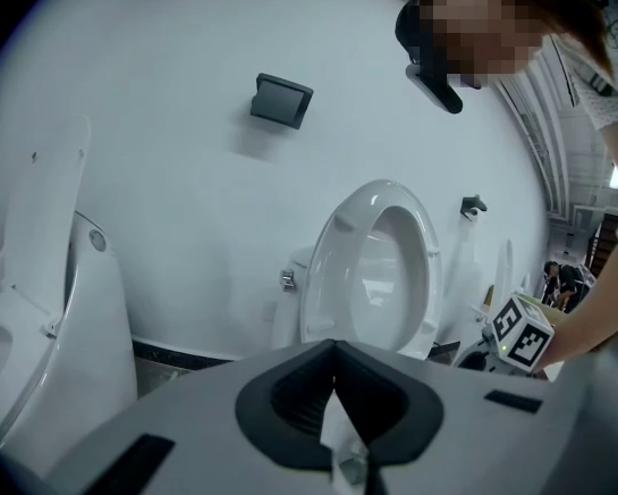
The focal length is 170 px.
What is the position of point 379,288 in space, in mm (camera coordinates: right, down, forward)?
(162, 96, 368)

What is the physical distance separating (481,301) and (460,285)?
529 millimetres

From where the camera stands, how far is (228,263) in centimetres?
55.5

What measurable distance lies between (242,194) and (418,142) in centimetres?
77.9

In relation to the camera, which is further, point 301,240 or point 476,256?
point 476,256

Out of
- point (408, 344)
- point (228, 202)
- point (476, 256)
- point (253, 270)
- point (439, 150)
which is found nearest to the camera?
point (408, 344)

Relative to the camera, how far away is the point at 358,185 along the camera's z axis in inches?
23.67

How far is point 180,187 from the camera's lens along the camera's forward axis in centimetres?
48.2

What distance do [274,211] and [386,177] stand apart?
449mm

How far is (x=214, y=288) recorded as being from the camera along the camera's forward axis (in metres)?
0.557

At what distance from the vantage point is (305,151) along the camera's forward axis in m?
0.546

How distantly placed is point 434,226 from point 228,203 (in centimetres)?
90.8

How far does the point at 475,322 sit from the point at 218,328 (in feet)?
4.252

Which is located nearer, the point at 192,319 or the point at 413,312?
the point at 413,312

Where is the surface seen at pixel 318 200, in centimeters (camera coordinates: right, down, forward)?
(3.0, -16.2, 58.1)

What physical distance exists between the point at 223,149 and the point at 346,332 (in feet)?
2.021

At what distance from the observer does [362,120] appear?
56.3cm

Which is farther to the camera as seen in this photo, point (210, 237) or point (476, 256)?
point (476, 256)

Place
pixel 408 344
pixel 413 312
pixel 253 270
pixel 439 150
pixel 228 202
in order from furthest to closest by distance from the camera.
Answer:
pixel 439 150 → pixel 253 270 → pixel 228 202 → pixel 413 312 → pixel 408 344

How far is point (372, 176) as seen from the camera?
1.989 feet

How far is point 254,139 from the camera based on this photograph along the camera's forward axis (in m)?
0.508

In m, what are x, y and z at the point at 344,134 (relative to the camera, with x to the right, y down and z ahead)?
(0.119, -0.415, 0.560)

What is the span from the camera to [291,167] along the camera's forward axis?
547mm
